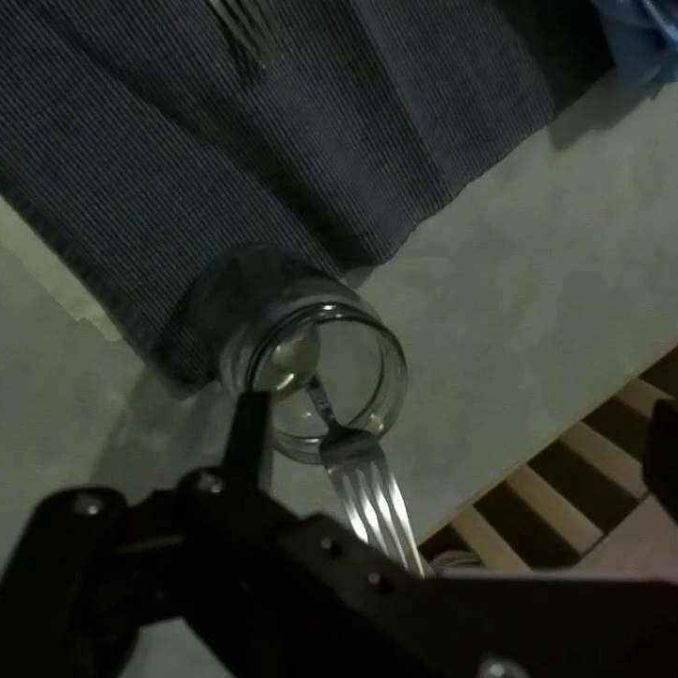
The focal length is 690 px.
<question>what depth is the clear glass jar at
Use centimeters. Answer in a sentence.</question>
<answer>I'd say 28.1 centimeters.</answer>
